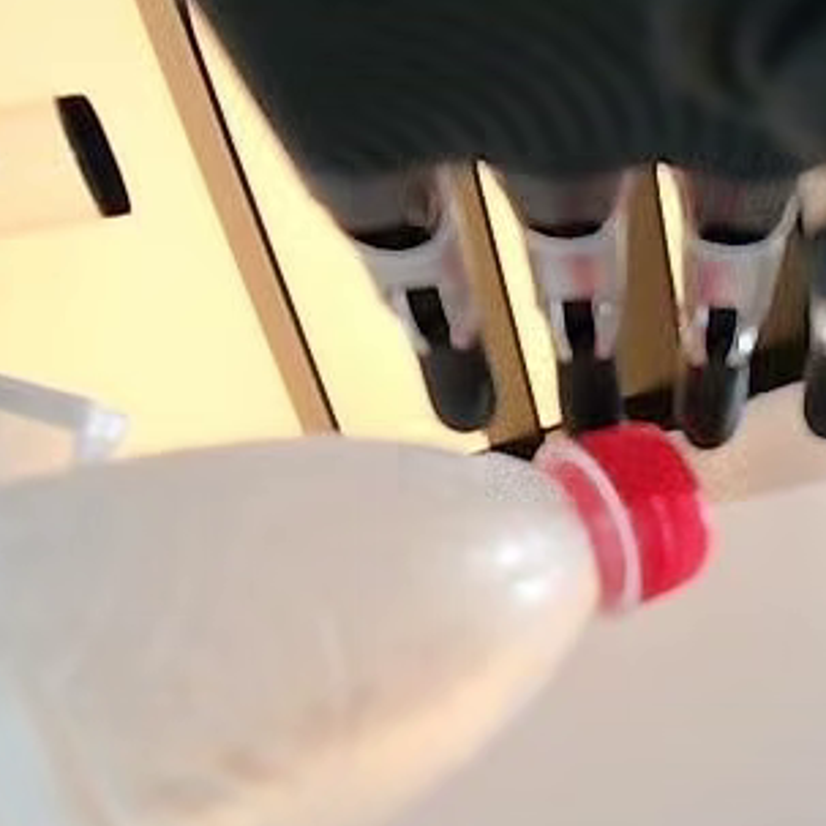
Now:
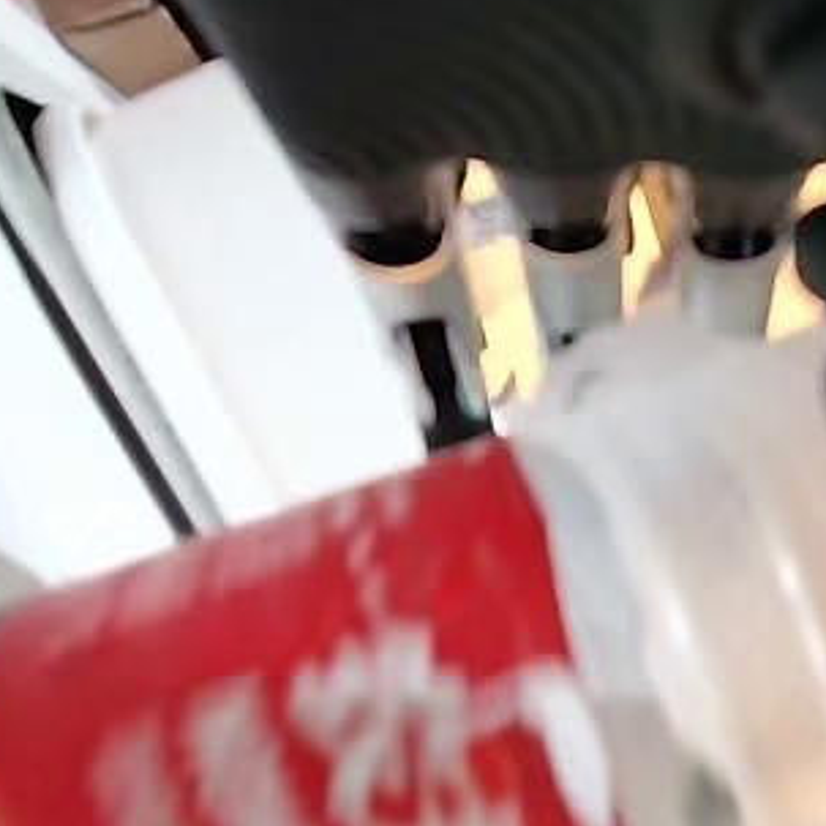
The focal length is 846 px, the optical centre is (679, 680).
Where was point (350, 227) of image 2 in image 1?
on the gripper
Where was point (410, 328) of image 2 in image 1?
on the gripper
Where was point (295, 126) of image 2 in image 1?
on the gripper
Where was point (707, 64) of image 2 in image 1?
on the gripper
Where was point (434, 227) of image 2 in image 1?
on the gripper
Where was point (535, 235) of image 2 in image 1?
on the gripper
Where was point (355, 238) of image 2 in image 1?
on the gripper
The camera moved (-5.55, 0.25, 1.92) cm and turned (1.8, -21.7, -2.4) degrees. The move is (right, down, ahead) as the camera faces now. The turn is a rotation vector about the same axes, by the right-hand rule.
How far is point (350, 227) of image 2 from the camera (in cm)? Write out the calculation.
In image 1: it moves with the camera, so can't triangulate
Estimated depth ≈ 11.3 cm
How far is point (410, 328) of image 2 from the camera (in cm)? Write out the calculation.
In image 1: it moves with the camera, so can't triangulate
Estimated depth ≈ 13.8 cm
